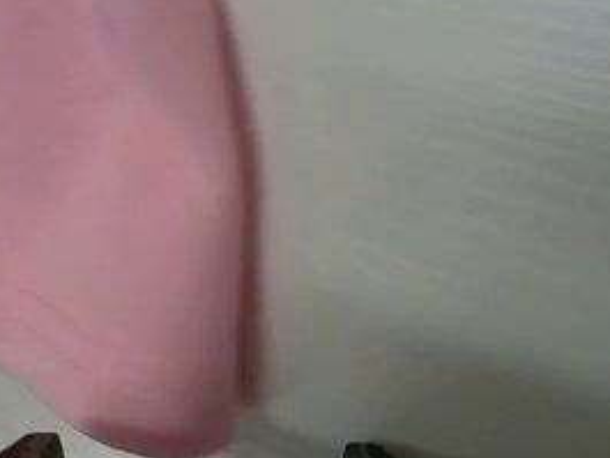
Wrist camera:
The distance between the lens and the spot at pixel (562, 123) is 0.110 m.
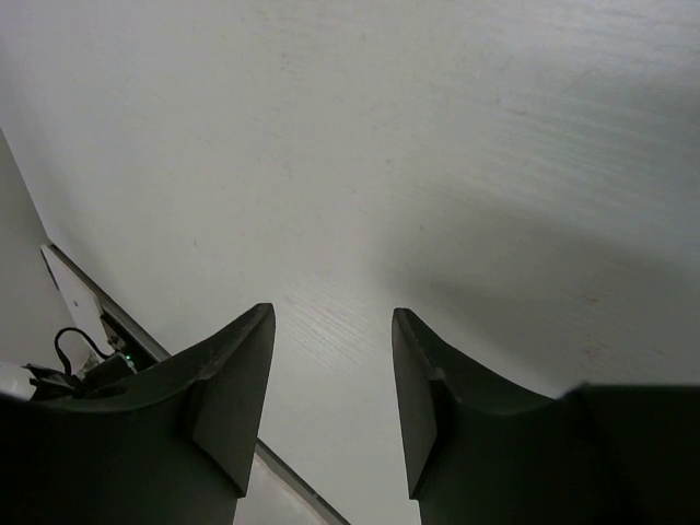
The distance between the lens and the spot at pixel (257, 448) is 0.426 m.
